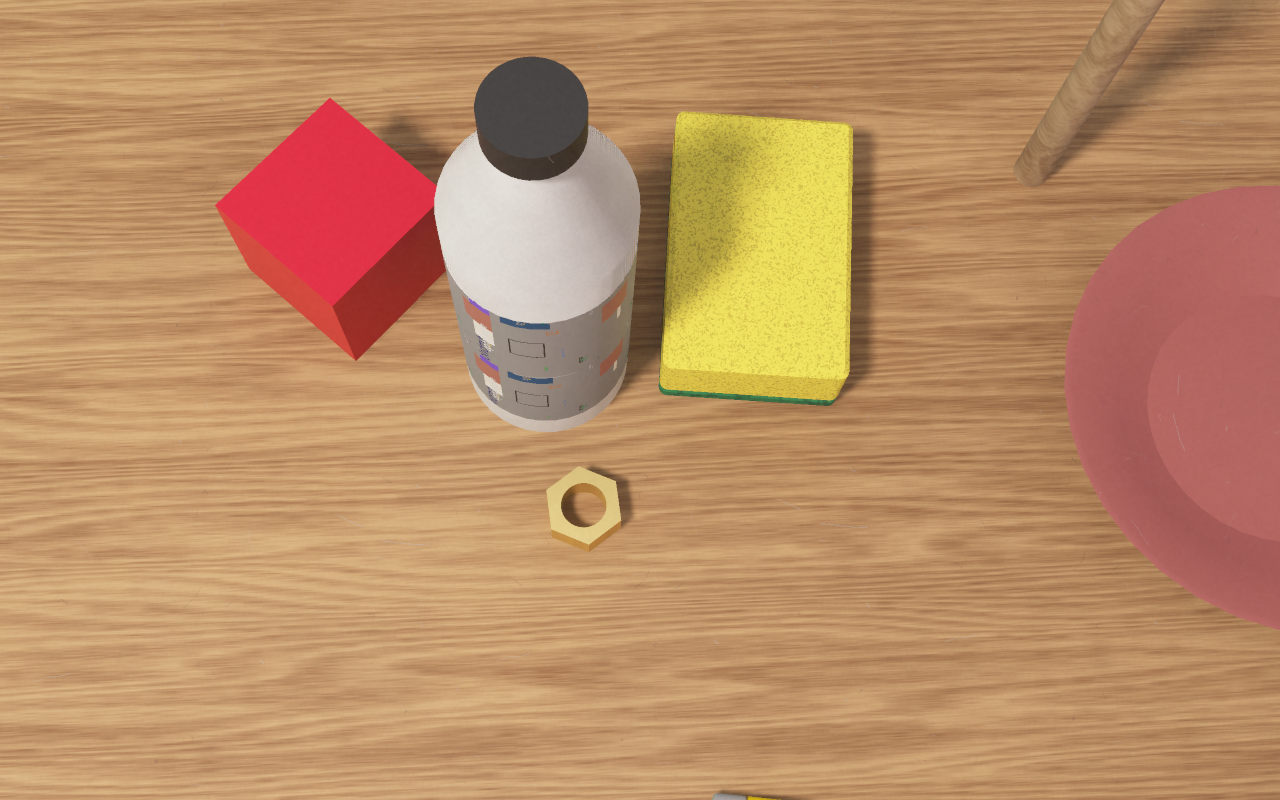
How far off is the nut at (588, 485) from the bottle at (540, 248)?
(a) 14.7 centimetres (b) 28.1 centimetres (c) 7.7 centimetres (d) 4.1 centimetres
a
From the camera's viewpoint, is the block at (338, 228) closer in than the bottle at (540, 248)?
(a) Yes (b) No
b
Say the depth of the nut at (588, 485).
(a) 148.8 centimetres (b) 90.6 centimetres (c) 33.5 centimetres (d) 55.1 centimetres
d
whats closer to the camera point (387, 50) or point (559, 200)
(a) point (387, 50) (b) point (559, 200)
b
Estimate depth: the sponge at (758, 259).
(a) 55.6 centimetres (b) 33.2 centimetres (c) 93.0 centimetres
a
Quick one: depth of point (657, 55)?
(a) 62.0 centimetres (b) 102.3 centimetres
a
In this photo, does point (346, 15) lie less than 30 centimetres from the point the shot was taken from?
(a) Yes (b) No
b
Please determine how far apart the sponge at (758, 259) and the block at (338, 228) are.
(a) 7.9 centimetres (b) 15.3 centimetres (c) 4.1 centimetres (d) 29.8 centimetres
b
